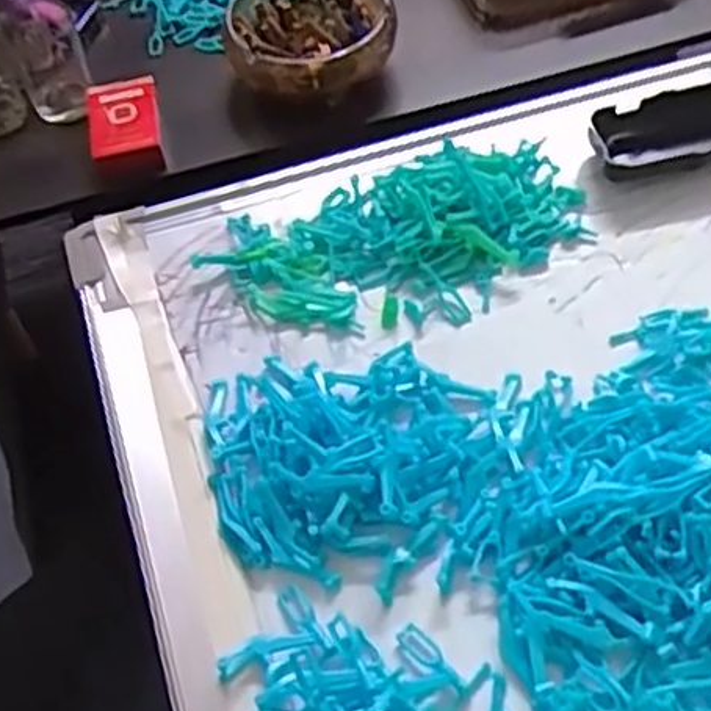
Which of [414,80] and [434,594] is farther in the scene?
[414,80]

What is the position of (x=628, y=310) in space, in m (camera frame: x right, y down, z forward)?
(0.152, -0.025, 0.554)

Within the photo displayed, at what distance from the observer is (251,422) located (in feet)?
1.695

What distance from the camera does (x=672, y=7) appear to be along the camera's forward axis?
2.885ft

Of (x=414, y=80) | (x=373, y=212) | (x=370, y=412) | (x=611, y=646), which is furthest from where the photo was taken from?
(x=414, y=80)

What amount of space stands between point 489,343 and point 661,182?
157 mm

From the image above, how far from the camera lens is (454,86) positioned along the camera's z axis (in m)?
0.828

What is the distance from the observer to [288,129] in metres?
0.840

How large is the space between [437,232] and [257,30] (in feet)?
1.182

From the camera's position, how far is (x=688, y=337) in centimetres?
53.5

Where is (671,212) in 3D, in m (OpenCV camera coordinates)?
(0.186, -0.085, 0.589)

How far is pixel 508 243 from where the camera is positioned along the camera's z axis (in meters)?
0.571

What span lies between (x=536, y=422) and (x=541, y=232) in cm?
12.8

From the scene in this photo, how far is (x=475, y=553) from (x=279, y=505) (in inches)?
3.84

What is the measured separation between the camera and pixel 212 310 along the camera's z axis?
570mm

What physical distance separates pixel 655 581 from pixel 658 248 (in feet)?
0.698

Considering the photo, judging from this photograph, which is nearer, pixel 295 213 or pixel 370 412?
pixel 370 412

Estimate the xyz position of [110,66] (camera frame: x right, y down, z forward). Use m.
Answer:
(-0.237, -0.280, 0.953)

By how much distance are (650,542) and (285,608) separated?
0.565 ft

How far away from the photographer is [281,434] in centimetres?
49.7

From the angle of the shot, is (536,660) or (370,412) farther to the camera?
(370,412)

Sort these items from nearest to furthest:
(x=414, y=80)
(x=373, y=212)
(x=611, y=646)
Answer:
(x=611, y=646), (x=373, y=212), (x=414, y=80)

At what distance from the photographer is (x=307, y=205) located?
620mm
